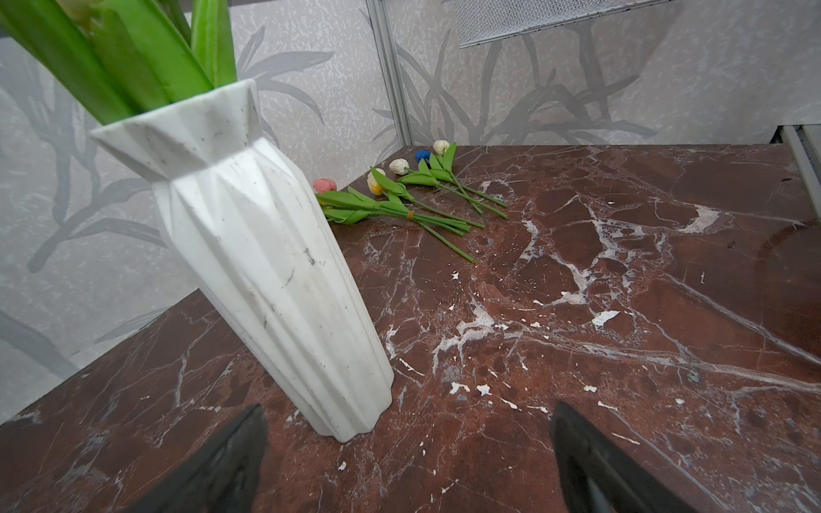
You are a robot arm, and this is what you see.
<question>What planar move lines the claw up with the white faceted vase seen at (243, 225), no forward motion? A rough figure will do. Answer in a sentence.</question>
<answer>Getting the TCP in line with the white faceted vase takes 8 centimetres left and 4 centimetres up.</answer>
<question>After going 17 centimetres forward, am I still short of the white faceted vase?</question>
<answer>no</answer>
